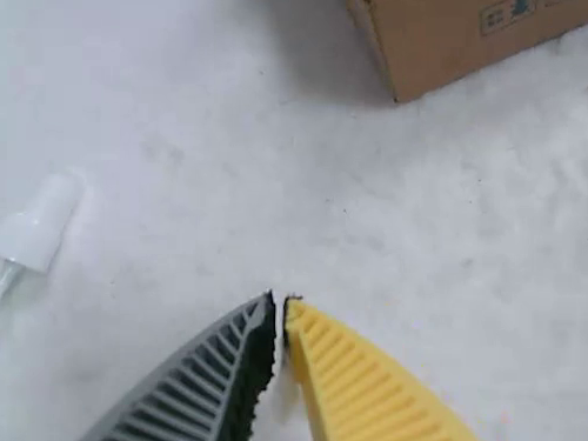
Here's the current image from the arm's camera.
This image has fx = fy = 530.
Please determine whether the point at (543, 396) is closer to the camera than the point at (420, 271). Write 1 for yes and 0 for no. 1
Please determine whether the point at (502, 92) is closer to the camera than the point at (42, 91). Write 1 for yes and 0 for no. 1
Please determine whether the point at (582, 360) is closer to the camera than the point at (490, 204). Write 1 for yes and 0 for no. 1
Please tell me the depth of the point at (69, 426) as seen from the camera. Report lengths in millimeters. approx. 185 millimetres
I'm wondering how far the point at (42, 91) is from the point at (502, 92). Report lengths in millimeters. approx. 204 millimetres
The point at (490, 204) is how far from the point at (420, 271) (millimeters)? approx. 30 millimetres
